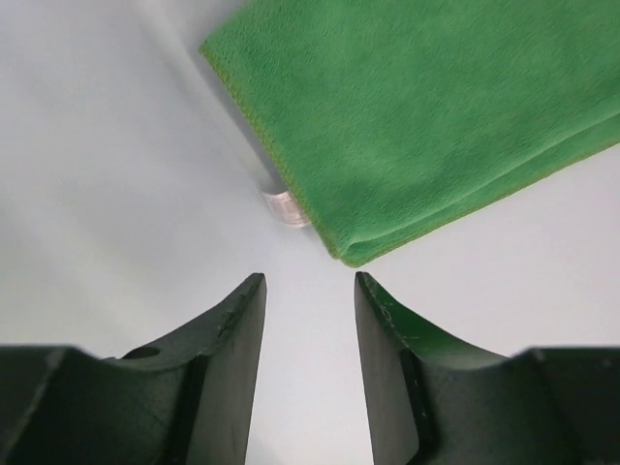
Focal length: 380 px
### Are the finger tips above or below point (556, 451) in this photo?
above

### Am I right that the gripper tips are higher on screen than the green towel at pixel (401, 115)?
no

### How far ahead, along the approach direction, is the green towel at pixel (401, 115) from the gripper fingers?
9.2 centimetres

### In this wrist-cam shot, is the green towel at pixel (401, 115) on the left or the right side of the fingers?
right

